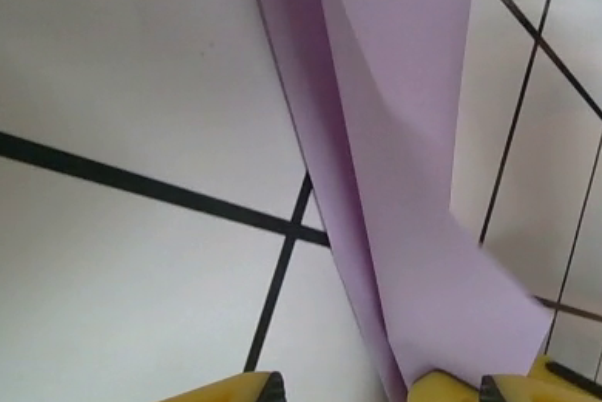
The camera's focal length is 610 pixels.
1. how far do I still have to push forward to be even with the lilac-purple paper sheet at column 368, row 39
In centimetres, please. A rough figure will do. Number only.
9
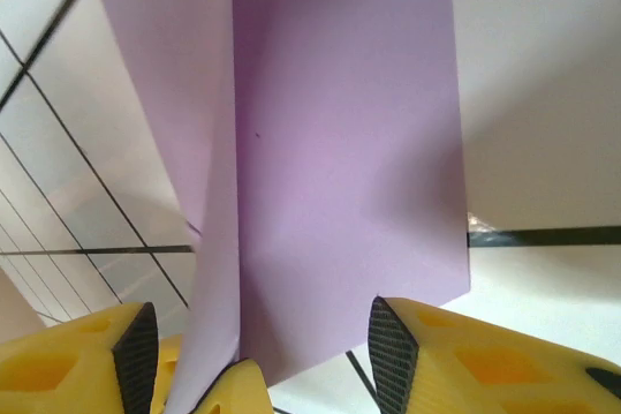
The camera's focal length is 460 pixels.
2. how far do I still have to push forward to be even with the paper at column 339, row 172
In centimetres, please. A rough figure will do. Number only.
3
